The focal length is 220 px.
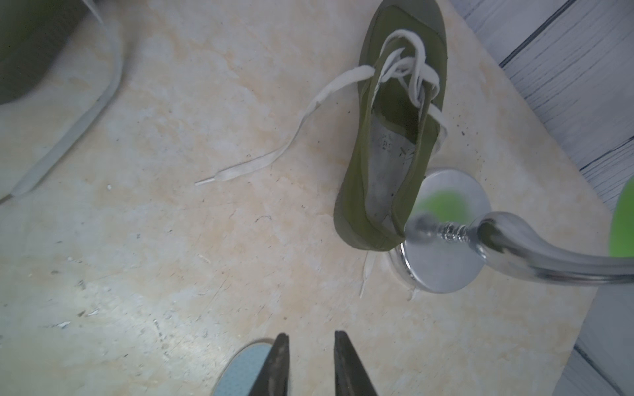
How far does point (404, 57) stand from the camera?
0.18m

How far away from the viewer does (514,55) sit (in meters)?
0.30

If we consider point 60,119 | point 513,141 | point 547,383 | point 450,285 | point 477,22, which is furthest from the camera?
point 547,383

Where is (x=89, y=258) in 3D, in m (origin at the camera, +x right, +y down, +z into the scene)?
(-0.195, 0.040, 0.194)

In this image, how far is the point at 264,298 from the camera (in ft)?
0.77

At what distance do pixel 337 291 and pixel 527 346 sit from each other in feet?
1.10

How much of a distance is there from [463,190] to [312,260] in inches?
7.88

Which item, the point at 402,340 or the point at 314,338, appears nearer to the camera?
the point at 314,338

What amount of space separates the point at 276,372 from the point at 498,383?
43.4 centimetres

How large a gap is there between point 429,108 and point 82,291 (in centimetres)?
34.3

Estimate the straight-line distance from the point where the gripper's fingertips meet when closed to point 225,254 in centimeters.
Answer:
15.6

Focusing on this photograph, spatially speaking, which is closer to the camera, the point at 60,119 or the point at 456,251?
the point at 60,119

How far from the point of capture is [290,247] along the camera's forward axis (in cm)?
24.1

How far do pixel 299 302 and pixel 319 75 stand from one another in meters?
0.23

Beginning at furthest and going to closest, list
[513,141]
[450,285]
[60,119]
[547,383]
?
1. [547,383]
2. [513,141]
3. [450,285]
4. [60,119]

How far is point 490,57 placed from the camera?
0.30 metres

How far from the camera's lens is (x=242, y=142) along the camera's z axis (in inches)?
8.83

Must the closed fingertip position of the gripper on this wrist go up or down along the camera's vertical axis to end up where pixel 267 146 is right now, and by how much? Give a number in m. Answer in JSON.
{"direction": "up", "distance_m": 0.111}

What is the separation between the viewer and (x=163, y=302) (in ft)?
0.69

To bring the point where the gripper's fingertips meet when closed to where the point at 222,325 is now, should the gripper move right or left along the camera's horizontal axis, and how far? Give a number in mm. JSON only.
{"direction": "left", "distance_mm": 93}

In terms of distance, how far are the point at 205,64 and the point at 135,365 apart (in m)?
0.27

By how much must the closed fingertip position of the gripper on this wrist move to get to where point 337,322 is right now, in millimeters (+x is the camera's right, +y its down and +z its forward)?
(27, 73, 163)

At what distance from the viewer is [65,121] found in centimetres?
18.6

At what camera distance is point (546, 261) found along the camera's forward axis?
0.17 meters

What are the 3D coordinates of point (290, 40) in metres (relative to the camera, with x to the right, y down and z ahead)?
(-0.025, -0.164, 0.233)

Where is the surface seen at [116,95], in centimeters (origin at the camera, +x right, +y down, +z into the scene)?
(-17.3, -9.2, 19.5)
